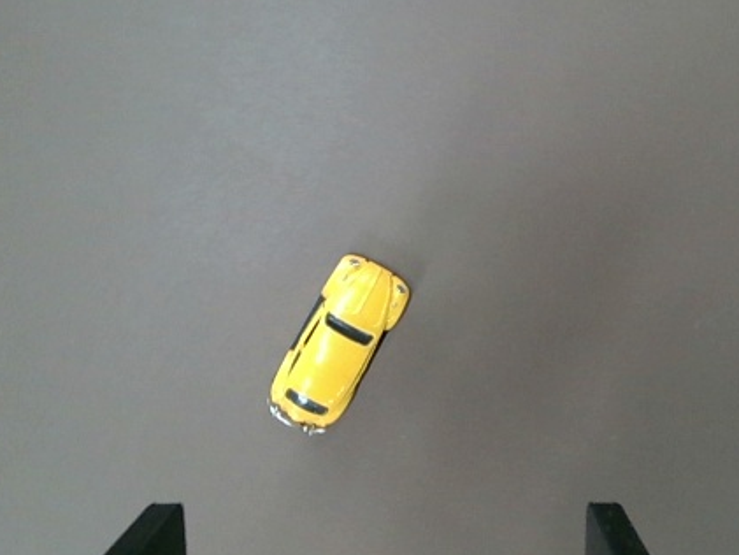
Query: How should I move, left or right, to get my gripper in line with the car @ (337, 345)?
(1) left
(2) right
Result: (1) left
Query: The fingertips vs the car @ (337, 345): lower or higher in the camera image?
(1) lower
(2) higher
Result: (1) lower
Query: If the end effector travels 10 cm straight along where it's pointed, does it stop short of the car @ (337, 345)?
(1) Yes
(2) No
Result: (1) Yes
